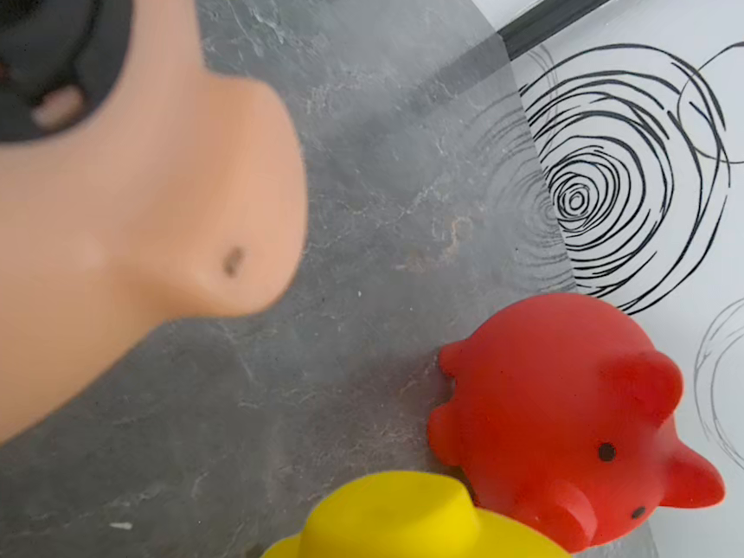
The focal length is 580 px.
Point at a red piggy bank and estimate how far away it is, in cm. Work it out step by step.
Position in the image: (554, 427)
Endpoints: (453, 466), (681, 378)
Size in pixels = sqrt((681 - 453)^2 + (466 - 378)^2) = 244 px
True size ≈ 10.3 cm
Distance from the camera = focal length * true size / size in pixels = 580 * 10.3 / 244 = 24.5 cm
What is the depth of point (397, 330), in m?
0.285
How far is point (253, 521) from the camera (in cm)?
17.6
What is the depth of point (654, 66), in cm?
68.5
